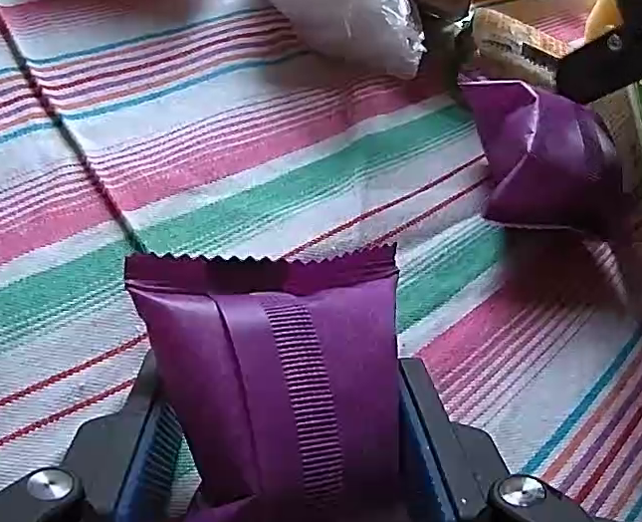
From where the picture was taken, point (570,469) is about 13.9 centimetres away.
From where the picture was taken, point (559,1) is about 30.7 centimetres away.
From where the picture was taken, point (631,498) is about 13.7 centimetres away.
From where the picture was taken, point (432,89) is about 22.1 centimetres away.
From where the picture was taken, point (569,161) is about 16.5 centimetres away.
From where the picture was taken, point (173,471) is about 10.6 centimetres away.
